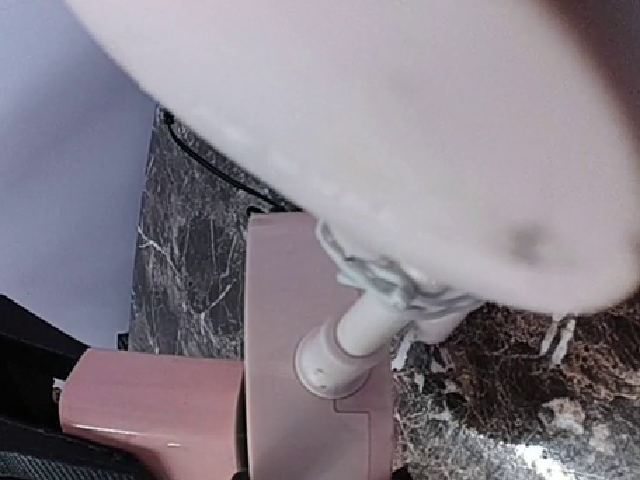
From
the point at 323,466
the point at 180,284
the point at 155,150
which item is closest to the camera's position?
the point at 323,466

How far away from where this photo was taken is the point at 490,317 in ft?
0.51

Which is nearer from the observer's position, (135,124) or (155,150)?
(155,150)

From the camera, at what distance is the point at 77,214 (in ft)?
1.77

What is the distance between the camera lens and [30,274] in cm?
53.3

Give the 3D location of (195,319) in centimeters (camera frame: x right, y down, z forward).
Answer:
(-10.2, 6.5, 38.1)

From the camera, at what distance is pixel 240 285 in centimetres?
31.2

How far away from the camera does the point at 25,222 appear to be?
506mm

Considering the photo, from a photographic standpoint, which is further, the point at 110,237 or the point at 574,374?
the point at 110,237

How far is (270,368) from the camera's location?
88mm

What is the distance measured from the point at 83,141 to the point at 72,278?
7.18 inches

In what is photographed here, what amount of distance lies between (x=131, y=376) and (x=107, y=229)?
0.52 m

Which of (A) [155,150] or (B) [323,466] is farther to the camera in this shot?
(A) [155,150]

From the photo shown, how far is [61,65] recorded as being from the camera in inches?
18.04

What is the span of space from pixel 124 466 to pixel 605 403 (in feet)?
0.43

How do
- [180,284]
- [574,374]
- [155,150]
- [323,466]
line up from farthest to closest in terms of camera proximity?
[155,150]
[180,284]
[574,374]
[323,466]

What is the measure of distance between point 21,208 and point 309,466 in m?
0.55

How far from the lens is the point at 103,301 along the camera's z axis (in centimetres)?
60.7

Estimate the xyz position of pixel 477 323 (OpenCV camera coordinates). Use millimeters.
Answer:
(55, 29, 161)

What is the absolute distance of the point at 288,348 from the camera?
0.293 feet

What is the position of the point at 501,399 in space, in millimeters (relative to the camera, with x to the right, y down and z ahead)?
(62, 54, 151)

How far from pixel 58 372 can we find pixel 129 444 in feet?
0.16

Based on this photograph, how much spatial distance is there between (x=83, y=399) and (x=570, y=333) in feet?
0.44
